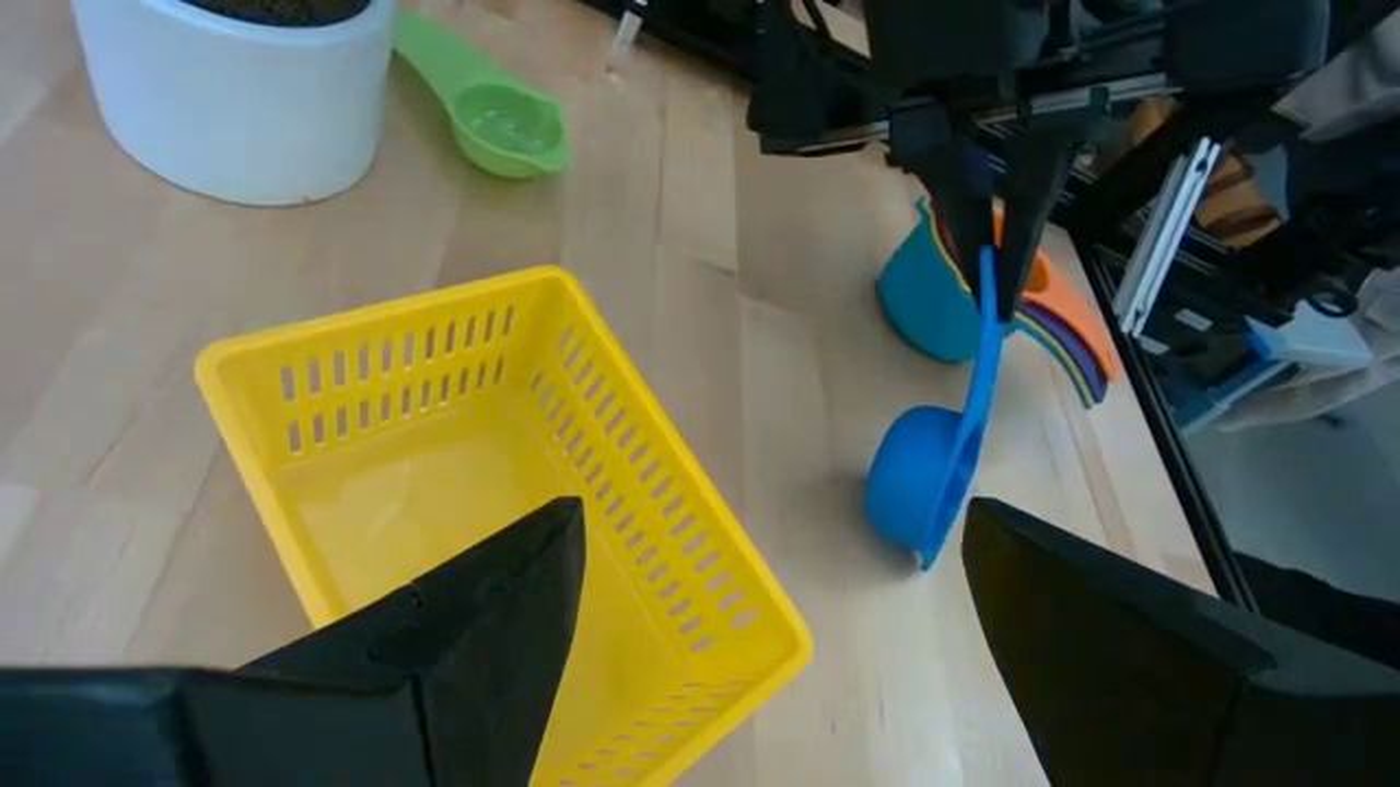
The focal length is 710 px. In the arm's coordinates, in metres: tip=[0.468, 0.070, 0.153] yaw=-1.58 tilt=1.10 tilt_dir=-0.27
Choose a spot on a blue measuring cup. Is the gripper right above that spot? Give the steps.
Blue measuring cup: at (930, 447)
Where the gripper would land: (522, 748)
Offset right in the picture ≈ 0.133 m
Offset up in the picture ≈ 0.114 m
Picture right, in the arm's axes = (cos(yaw), sin(yaw)) = (cos(-1.58), sin(-1.58)) = (-0.009, -1.000)
Picture up, in the arm's axes = (-sin(yaw), cos(yaw)) = (1.000, -0.009)
Move = offset right · picture right + offset up · picture up = 0.133 · (-0.009, -1.000) + 0.114 · (1.000, -0.009) = (0.113, -0.134) m
New position = tip + move = (0.468, 0.070) + (0.113, -0.134) = (0.581, -0.064) m
Distance to move = √(0.113² + (-0.134)²) = 0.175 m
Lined up (within 0.02 m)? 0.175 ≥ 0.02, so no
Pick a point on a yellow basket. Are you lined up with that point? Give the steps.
Yellow basket: at (425, 412)
Where the gripper would land: (522, 748)
Offset right in the picture ≈ -0.056 m
Offset up in the picture ≈ 0.100 m
Picture right, in the arm's axes = (cos(yaw), sin(yaw)) = (cos(-1.58), sin(-1.58)) = (-0.009, -1.000)
Picture up, in the arm's axes = (-sin(yaw), cos(yaw)) = (1.000, -0.009)
Move = offset right · picture right + offset up · picture up = -0.056 · (-0.009, -1.000) + 0.100 · (1.000, -0.009) = (0.101, 0.055) m
New position = tip + move = (0.468, 0.070) + (0.101, 0.055) = (0.569, 0.125) m
Distance to move = √(0.101² + 0.055²) = 0.115 m
Lined up (within 0.02 m)? 0.115 ≥ 0.02, so no
